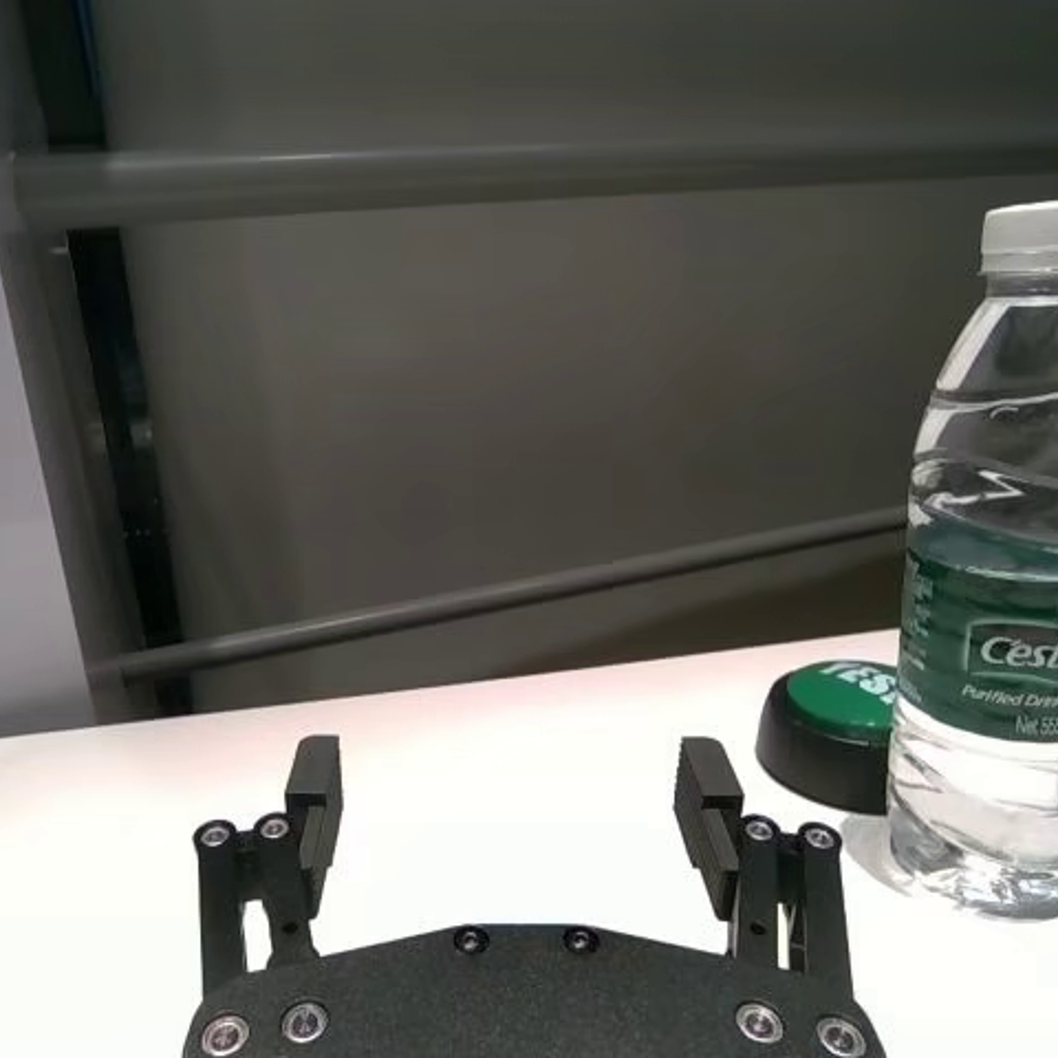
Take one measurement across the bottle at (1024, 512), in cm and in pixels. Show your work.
Actual size ≈ 21.6 cm
Opposite edges: (994, 913), (1049, 203)
Size in the image = sqrt((1049 - 994)^2 + (913 - 203)^2) = 712 px
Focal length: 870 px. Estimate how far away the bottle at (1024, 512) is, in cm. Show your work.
Distance from the camera = focal length * actual size / size in the image = 870 * 21.6 / 712 = 26.4 cm
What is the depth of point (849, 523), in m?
0.815
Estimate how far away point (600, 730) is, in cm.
42.0
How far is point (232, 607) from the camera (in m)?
0.882
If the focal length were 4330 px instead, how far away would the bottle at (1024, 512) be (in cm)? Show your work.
Distance from the camera = focal length * actual size / size in the image = 4330 * 21.6 / 712 = 131.4 cm
